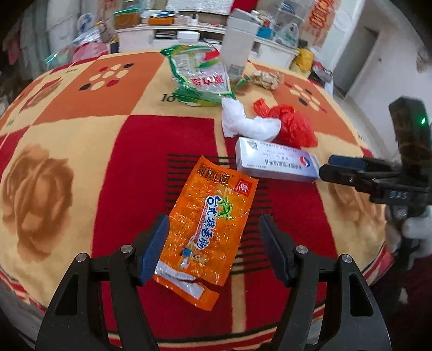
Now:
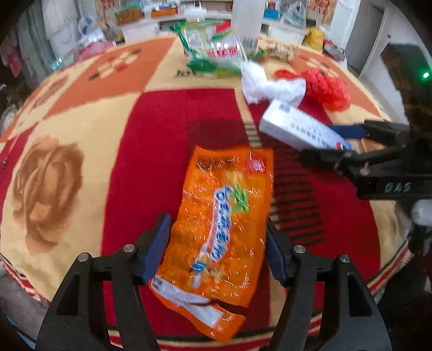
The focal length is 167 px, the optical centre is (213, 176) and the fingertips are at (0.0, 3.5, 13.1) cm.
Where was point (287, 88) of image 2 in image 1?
[261, 128]
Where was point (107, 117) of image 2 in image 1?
[96, 136]
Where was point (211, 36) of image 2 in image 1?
[199, 63]
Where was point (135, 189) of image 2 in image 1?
[121, 211]
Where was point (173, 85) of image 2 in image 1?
[158, 110]
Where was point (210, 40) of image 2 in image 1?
[197, 67]
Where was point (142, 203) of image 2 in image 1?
[127, 223]
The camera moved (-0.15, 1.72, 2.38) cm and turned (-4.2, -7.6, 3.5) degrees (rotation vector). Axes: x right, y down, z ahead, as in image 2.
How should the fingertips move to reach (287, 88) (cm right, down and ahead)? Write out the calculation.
Match in image 1: (261, 128)
Lens distortion: too large to triangulate
Depth: about 15.8 cm
Right of the camera: about 8.4 cm
Down from the camera: about -10.1 cm
Offset = (right, down, depth) - fingertips = (8.4, -10.1, 15.8) - (0.0, 3.5, 13.1) = (8.4, -13.6, 2.7) cm
Between the fingers? no
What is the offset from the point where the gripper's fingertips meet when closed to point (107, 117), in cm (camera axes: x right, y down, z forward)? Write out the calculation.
Match in image 1: (96, 136)
Lens distortion: too large to triangulate
Depth: about 17.3 cm
Right of the camera: about -13.7 cm
Down from the camera: about -7.7 cm
Offset = (right, down, depth) - fingertips = (-13.7, -7.7, 17.3) - (0.0, 3.5, 13.1) = (-13.7, -11.2, 4.2) cm
Between the fingers? no
